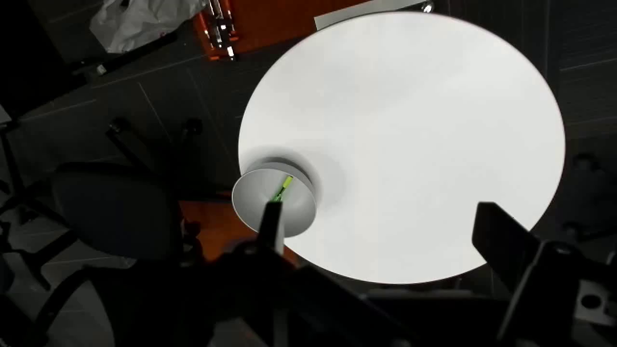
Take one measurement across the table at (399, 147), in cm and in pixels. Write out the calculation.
Real size ≈ 59.3 cm
Opposite edges: (240, 130), (563, 166)
Size in pixels = √((563 - 240)² + (166 - 130)²) = 325 px
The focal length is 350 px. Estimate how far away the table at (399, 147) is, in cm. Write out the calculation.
Depth = focal length × real size / size in pixels = 350 × 59.3 / 325 = 63.9 cm
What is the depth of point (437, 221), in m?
0.731
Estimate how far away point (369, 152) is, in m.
0.668
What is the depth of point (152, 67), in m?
1.397
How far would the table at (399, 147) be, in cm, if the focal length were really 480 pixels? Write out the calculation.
Depth = focal length × real size / size in pixels = 480 × 59.3 / 325 = 87.6 cm
